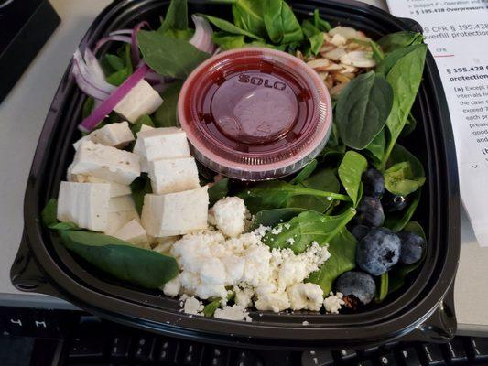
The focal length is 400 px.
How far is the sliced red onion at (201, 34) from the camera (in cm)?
22.4
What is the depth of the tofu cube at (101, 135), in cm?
18.5
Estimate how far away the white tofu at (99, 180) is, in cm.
17.7
